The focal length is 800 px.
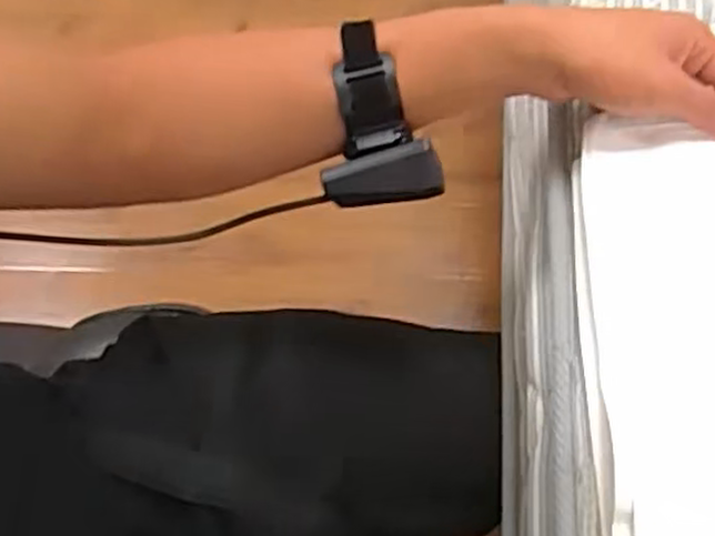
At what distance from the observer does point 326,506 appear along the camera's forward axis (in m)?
0.56

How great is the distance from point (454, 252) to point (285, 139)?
904 mm

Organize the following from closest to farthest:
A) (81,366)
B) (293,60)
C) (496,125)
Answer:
1. (293,60)
2. (81,366)
3. (496,125)

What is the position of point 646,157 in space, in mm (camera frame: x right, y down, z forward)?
(178, -68, 480)

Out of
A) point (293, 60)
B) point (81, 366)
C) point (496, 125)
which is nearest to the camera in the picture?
point (293, 60)

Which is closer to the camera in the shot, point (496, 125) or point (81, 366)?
point (81, 366)

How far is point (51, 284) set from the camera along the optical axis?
4.541 feet

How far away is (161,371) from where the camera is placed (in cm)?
60.9

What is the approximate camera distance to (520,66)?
46.3 cm

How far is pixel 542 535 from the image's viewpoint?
464 mm

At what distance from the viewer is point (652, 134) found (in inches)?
18.98

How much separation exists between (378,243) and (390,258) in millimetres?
34

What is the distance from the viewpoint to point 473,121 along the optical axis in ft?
4.44

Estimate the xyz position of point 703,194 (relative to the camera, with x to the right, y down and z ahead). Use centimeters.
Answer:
(21.1, -4.5, 47.4)

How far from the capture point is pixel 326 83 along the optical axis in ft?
1.56

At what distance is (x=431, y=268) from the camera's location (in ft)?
4.50

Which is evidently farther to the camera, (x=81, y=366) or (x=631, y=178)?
(x=81, y=366)

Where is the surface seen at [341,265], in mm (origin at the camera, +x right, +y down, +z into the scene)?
(-25, -4, 1401)

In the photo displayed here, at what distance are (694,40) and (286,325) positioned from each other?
37.1 cm

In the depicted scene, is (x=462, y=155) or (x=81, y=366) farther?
(x=462, y=155)

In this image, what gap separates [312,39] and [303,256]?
0.94m

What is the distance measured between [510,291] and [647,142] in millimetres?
235

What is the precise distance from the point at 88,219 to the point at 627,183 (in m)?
1.12
